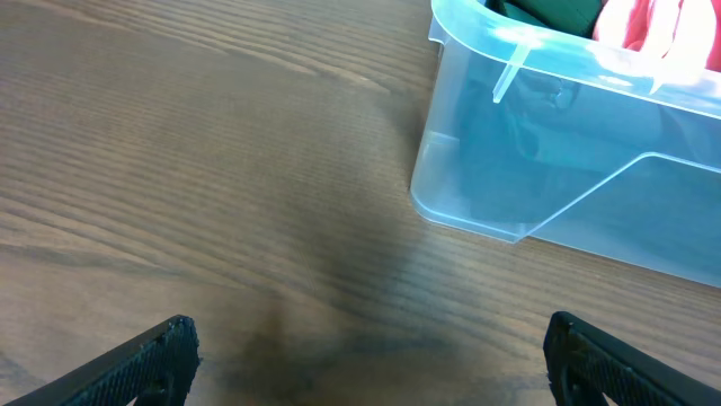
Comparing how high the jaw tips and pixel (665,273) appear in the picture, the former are lower.
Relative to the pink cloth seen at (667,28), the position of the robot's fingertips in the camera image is lower.
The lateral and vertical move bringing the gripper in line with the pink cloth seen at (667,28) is 0.132 meters right and 0.071 meters up.
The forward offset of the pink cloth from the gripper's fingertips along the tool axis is 0.103 meters.
